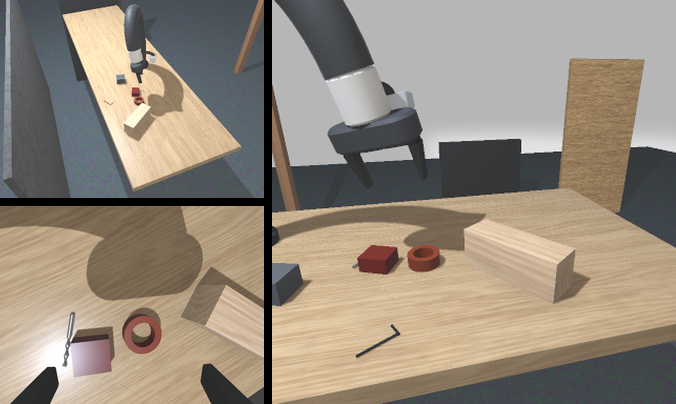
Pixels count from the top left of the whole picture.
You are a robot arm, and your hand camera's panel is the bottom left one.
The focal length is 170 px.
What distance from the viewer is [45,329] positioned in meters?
0.210

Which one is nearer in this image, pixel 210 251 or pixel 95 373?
pixel 95 373

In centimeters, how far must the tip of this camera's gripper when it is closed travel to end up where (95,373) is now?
11.7

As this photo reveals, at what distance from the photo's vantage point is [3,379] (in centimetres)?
20.6

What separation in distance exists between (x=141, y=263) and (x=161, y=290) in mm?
47

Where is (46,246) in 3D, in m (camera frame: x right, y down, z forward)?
(-0.102, -0.069, 0.200)

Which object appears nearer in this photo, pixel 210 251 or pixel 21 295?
pixel 21 295

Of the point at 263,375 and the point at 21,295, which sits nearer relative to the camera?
the point at 21,295

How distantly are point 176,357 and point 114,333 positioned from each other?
99 millimetres

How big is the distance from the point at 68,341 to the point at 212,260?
22.9 centimetres

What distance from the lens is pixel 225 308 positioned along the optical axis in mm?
192

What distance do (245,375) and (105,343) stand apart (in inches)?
9.52

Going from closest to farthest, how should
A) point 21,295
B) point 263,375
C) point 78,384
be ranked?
point 21,295, point 78,384, point 263,375

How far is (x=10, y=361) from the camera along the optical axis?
0.205 m

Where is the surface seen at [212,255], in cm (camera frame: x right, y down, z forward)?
(11.7, -7.2, 24.5)

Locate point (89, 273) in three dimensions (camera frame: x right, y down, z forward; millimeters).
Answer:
(-53, -39, 214)

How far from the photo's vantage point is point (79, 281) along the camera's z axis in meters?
0.212

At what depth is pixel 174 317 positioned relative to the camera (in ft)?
0.797

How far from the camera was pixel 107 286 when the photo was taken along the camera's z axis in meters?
0.220

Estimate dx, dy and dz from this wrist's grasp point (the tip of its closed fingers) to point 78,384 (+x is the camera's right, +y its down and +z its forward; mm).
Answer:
(-70, 63, 122)

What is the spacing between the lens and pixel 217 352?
0.864ft

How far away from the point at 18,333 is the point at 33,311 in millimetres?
31

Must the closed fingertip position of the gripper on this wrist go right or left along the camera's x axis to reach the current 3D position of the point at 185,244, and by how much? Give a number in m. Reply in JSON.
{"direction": "right", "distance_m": 0.076}

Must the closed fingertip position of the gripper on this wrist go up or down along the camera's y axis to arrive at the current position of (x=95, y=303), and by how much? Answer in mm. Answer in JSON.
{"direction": "up", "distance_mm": 44}

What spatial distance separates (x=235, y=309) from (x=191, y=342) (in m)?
0.082

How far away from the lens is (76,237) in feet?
0.676

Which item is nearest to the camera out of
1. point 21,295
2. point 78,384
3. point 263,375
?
point 21,295
